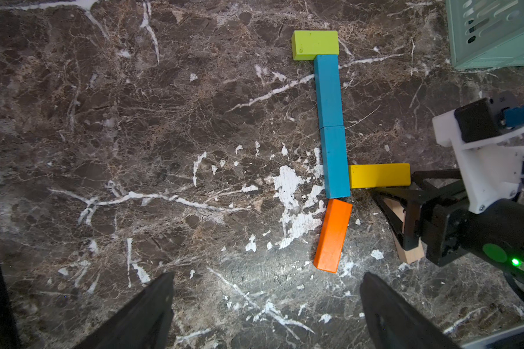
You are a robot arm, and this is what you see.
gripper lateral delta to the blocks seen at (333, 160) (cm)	right 8.7
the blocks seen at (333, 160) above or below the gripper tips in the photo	above
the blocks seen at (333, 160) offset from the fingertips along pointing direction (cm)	17.9
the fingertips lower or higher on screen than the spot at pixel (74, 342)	higher
